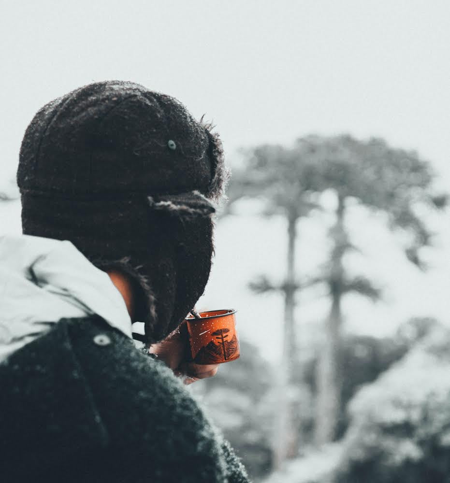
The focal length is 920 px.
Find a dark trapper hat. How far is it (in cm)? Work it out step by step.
Pixel: (127, 191)
Edges: (65, 96), (197, 299)
Size in pixels = √((197 − 65)² + (299 − 96)²) = 242 px
True size ≈ 29.7 cm
Depth = focal length × true size / size in pixels = 920 × 29.7 / 242 = 112.9 cm
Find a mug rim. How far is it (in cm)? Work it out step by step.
Pixel: (212, 317)
Edges: (184, 319), (237, 310)
Size in pixels = √((237 − 184)² + (319 − 310)²) = 54 px
True size ≈ 8.0 cm
Depth = focal length × true size / size in pixels = 920 × 8.0 / 54 = 136.3 cm
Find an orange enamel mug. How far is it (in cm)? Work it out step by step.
Pixel: (213, 337)
Edges: (212, 310), (214, 363)
Size in pixels = √((214 − 212)² + (363 − 310)²) = 53 px
True size ≈ 7.9 cm
Depth = focal length × true size / size in pixels = 920 × 7.9 / 53 = 137.1 cm
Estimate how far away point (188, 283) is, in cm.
121.8
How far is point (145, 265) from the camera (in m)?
1.142
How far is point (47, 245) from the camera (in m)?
1.063
